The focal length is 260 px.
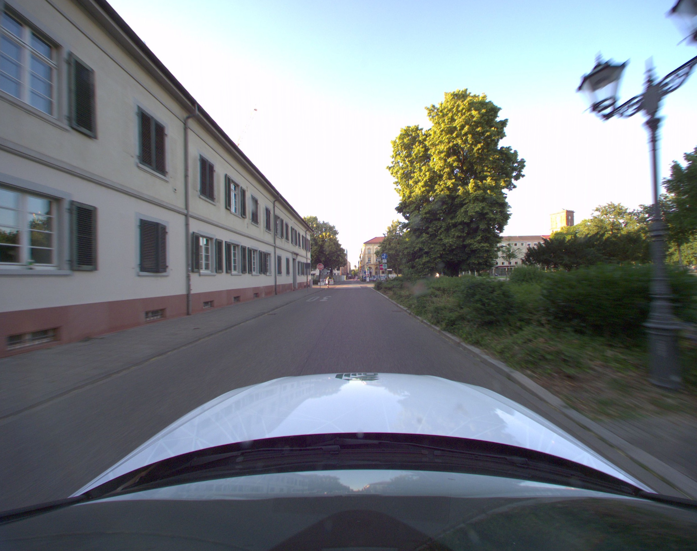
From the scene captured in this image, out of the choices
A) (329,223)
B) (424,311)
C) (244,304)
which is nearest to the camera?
(424,311)

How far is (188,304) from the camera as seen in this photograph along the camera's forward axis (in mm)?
10255

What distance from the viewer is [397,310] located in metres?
12.2

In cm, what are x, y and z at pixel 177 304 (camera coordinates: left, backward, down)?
(658, -977, 112)

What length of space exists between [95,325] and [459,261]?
27.2 metres

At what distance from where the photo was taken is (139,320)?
8.02 meters

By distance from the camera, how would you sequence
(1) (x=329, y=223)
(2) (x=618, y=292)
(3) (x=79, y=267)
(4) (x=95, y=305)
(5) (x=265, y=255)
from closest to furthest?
(2) (x=618, y=292) < (3) (x=79, y=267) < (4) (x=95, y=305) < (5) (x=265, y=255) < (1) (x=329, y=223)

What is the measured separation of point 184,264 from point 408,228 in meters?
22.3

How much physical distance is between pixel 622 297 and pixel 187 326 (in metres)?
10.3

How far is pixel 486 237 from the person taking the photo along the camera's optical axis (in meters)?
24.9

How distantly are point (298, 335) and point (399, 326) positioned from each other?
3092 millimetres

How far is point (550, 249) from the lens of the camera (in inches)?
1129

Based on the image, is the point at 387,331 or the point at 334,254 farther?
the point at 334,254

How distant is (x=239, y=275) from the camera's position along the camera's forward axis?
590 inches

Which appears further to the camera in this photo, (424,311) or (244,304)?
(244,304)

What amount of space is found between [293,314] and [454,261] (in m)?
21.0

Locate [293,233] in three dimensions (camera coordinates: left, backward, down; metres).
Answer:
(6.75, -29.31, -4.42)

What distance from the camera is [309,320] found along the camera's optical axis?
9658 millimetres

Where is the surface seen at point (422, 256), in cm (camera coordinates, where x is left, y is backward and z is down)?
(-660, -2511, -166)

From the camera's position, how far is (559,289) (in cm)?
459

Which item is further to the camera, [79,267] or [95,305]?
[95,305]

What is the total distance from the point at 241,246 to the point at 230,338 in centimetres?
958

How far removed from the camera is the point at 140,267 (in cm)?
806
